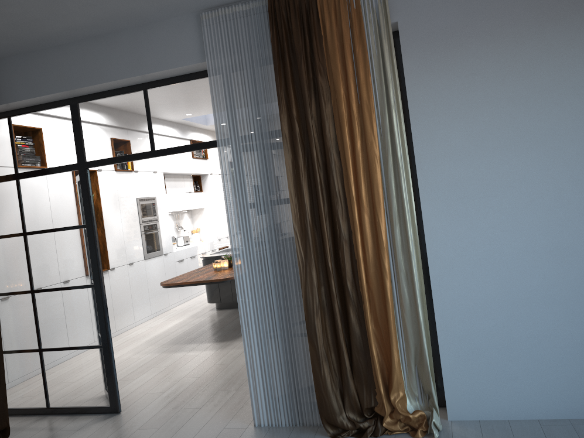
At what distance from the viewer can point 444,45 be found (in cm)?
337

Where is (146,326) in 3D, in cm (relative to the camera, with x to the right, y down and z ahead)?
(-218, 161, 785)

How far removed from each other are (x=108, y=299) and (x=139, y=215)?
1559 mm

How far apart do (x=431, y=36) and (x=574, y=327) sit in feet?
6.79

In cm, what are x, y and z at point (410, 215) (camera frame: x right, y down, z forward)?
(79, -3, 345)

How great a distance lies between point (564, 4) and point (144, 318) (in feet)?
23.1

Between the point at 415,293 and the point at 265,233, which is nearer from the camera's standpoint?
the point at 415,293

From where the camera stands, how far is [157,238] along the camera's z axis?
8489mm

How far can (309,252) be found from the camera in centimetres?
351

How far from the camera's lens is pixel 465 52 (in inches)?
131

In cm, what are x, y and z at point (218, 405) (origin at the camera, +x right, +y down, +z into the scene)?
(-61, 154, 434)

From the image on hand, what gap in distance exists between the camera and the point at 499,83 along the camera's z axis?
330 centimetres

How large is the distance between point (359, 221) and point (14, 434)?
10.9ft

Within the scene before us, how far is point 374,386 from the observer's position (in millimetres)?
3508

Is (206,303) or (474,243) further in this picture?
(206,303)

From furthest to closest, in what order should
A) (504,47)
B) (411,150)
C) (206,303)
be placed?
(206,303)
(411,150)
(504,47)

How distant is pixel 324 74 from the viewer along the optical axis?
138 inches

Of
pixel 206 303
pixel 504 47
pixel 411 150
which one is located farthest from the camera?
pixel 206 303

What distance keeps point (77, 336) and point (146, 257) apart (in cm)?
396

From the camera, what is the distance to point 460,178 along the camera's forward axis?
340 centimetres

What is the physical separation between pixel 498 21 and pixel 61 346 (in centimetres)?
429

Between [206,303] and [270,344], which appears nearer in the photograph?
[270,344]

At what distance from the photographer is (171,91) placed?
413 cm
